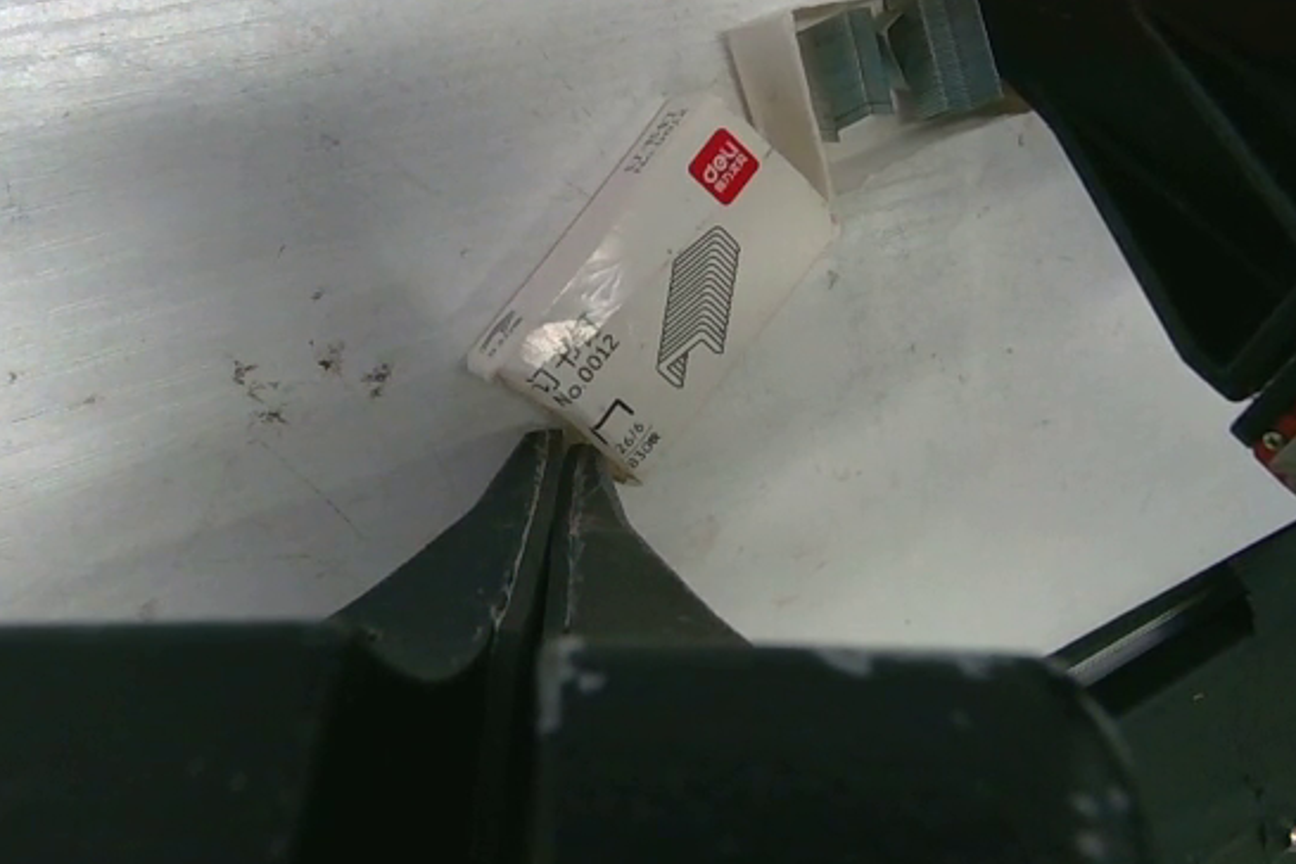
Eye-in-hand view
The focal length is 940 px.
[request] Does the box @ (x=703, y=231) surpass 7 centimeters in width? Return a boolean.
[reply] False
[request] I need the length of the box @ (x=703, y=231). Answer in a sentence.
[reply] Taking its longest dimension, the box @ (x=703, y=231) measures about 5.0 centimeters.
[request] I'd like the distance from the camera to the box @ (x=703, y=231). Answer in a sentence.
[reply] In camera coordinates, the box @ (x=703, y=231) has a depth of 13.6 centimeters.
